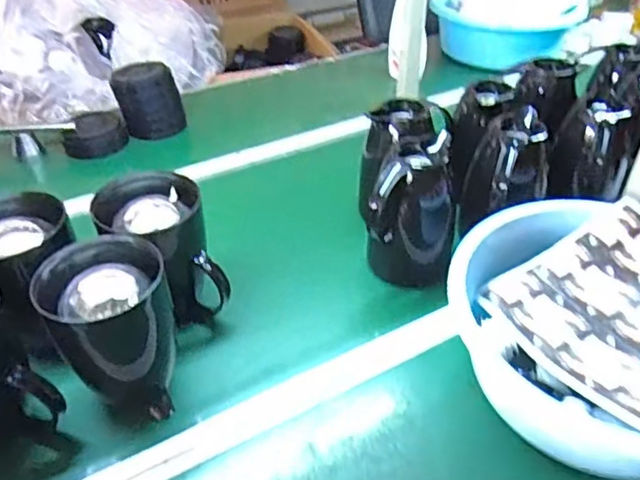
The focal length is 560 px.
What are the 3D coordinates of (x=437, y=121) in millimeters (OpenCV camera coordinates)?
(199, -200, 946)

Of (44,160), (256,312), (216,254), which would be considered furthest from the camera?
(44,160)

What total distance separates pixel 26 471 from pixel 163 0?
147.8cm

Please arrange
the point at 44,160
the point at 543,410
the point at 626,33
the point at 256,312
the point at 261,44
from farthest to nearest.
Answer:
the point at 261,44, the point at 626,33, the point at 44,160, the point at 256,312, the point at 543,410

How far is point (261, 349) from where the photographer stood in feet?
2.591

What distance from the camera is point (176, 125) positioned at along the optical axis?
121.8 centimetres

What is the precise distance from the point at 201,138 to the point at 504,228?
0.805m

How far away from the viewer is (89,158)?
1.177 metres

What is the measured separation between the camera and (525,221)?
78.1cm

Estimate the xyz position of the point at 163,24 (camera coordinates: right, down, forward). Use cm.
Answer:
(-46.0, -63.5, 167.7)

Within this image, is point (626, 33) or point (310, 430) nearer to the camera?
point (310, 430)

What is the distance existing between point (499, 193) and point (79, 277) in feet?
1.792

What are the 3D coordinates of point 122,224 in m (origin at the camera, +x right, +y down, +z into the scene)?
(-0.244, -0.019, 0.709)

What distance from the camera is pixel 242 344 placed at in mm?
791

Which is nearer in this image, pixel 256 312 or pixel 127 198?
pixel 127 198

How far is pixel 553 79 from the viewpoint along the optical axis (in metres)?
1.001

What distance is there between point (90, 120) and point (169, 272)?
0.568m

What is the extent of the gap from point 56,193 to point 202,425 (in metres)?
0.739

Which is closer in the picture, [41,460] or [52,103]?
[41,460]

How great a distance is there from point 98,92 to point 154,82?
65.7cm

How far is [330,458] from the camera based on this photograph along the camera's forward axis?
63.2cm

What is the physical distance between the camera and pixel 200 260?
2.393 feet

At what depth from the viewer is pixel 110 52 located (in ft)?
5.881
